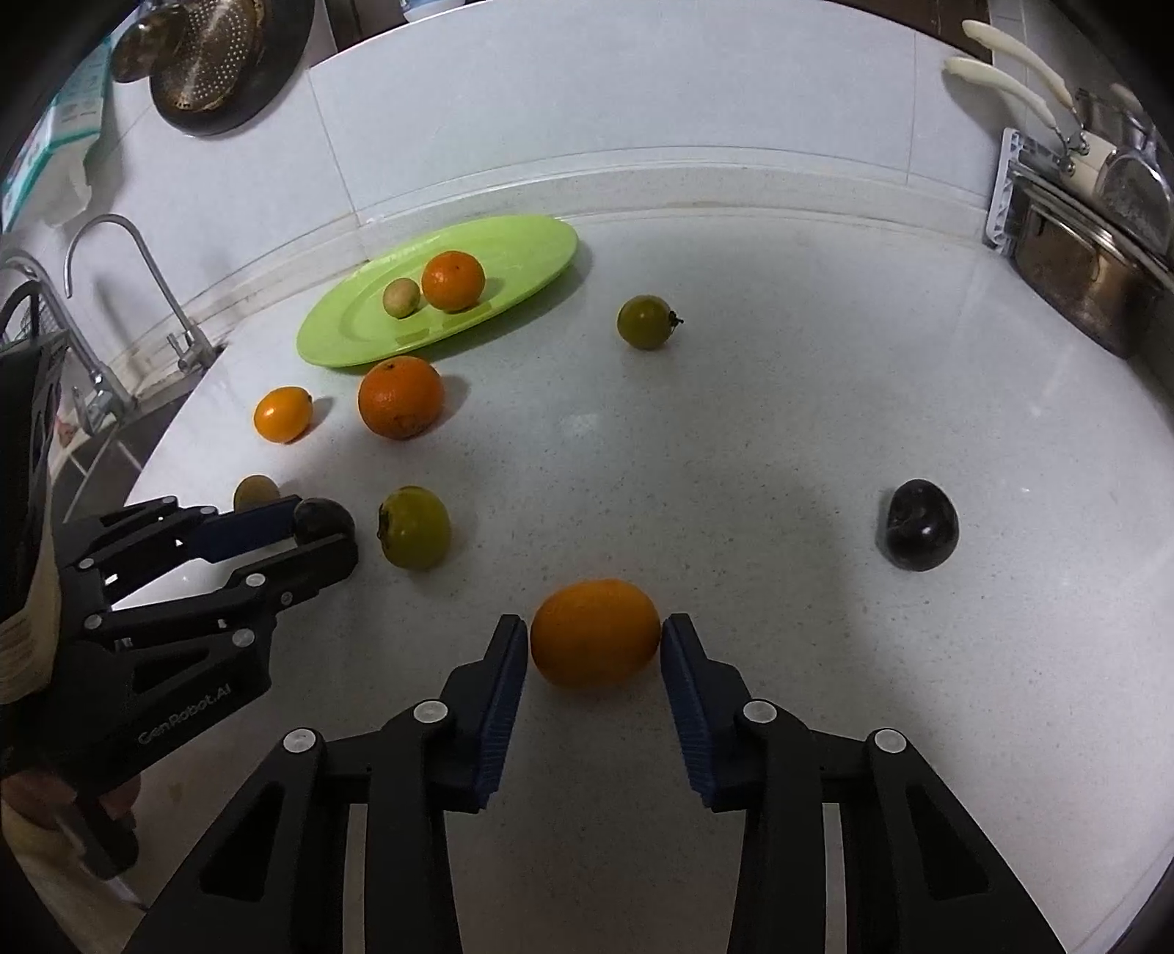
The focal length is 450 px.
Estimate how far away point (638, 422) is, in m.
0.186
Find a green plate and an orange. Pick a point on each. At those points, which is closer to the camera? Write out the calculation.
Green plate: at (523, 253), depth ≈ 29.6 cm
Orange: at (596, 630), depth ≈ 10.8 cm
Depths: 10.8 < 29.6
Closer: orange
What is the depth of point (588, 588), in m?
0.116
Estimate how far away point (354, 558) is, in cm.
15.8
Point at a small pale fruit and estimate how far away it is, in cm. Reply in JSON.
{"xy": [401, 296], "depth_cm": 25.9}
